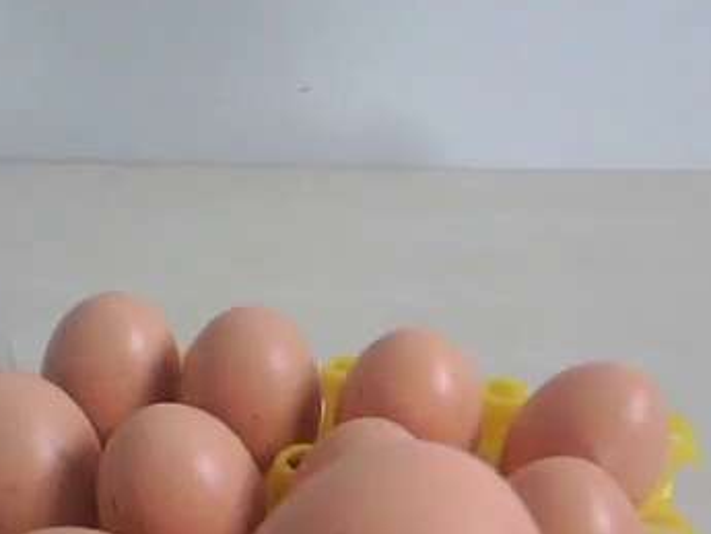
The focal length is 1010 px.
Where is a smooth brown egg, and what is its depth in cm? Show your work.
Location: (602, 415)
Edges: (523, 409), (669, 442)
Apparent span = √((669 - 523)² + (442 - 409)²) = 150 px
Real span ≈ 4.1 cm
Distance = focal length · real span / apparent span = 1010 · 4.1 / 150 = 27.6 cm
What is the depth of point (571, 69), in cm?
49.9
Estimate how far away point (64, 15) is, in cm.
50.5
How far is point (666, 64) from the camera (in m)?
0.495
